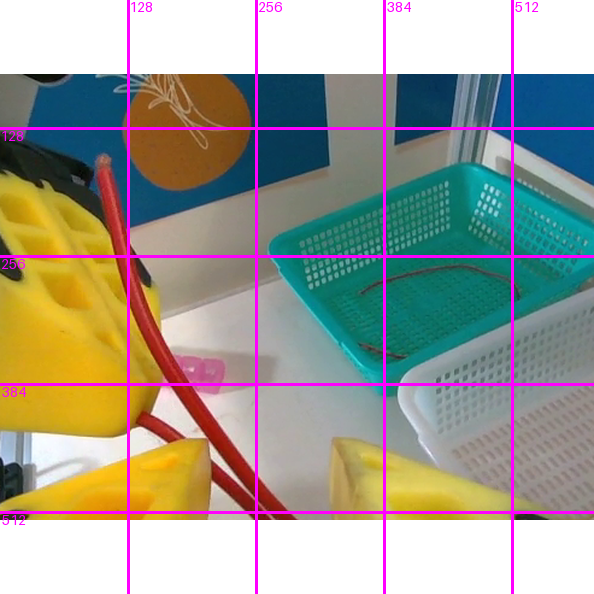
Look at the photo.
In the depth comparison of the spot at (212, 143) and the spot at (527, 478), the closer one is the spot at (527, 478).
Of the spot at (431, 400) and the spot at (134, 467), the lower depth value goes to the spot at (134, 467).
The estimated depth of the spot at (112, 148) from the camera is 56 centimeters.
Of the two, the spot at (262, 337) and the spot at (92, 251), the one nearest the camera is the spot at (92, 251).
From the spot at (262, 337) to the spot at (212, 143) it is 26 centimeters.
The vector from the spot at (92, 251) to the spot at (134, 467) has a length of 7 centimeters.
